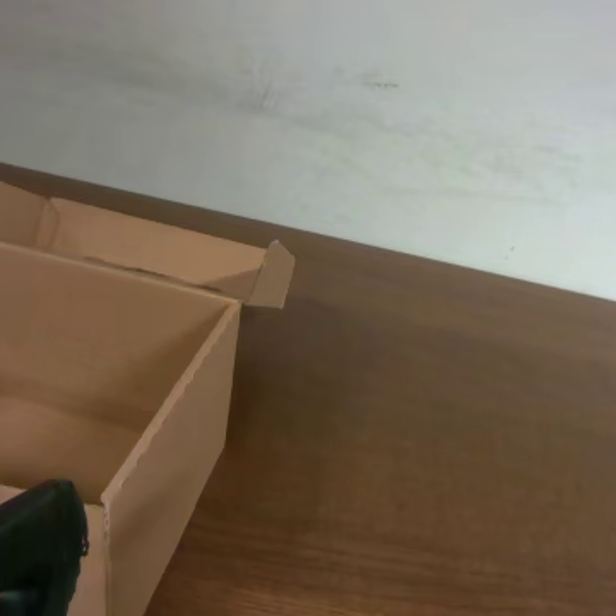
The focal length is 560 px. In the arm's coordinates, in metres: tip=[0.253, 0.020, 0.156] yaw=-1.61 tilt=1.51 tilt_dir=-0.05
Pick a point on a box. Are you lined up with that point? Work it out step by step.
Box: pixel (24, 332)
Going straight down, the gripper lands: below the image
Offset right in the image: about -0.165 m
Offset up in the image: about 0.190 m
Image right, in the arm's axes = (cos(yaw), sin(yaw)) = (cos(-1.61), sin(-1.61)) = (-0.039, -0.999)
Image up, in the arm's axes = (-sin(yaw), cos(yaw)) = (0.999, -0.039)
Move = offset right * image right + offset up * image up = -0.165 * (-0.039, -0.999) + 0.190 * (0.999, -0.039) = (0.196, 0.157) m
New position = tip + move = (0.253, 0.020) + (0.196, 0.157) = (0.449, 0.177) m
Distance to move = sqrt(0.196^2 + 0.157^2) = 0.251 m
Lined up (within 0.02 m)? 0.251 >= 0.02, so no
